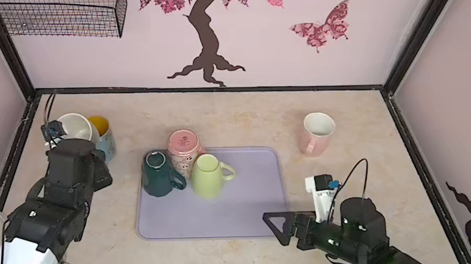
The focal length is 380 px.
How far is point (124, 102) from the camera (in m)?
1.23
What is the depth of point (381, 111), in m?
1.19
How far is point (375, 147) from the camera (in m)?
1.10
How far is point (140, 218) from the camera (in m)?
0.95
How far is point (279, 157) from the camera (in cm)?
106.8
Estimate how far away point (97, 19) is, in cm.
86.6
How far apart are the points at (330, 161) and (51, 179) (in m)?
0.79
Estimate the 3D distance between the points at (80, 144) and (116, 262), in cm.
42.1
